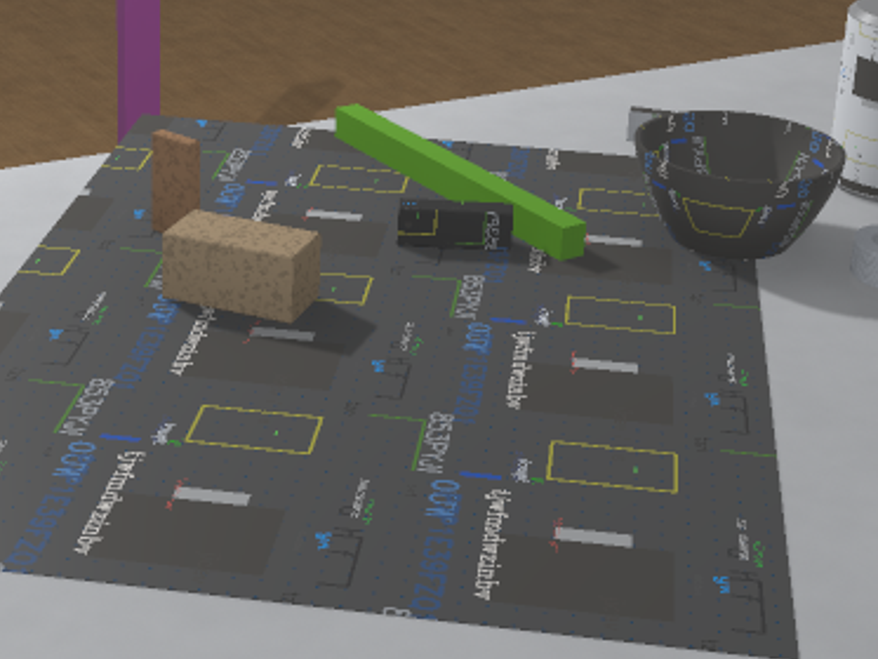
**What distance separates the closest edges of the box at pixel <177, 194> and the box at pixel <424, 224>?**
Around 0.106 meters.

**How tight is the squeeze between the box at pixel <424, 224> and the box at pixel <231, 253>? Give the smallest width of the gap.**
Around 0.080 meters.

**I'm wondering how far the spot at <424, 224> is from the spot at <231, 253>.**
Around 0.135 meters.

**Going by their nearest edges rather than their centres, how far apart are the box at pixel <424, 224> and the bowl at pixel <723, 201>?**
Around 0.073 meters.

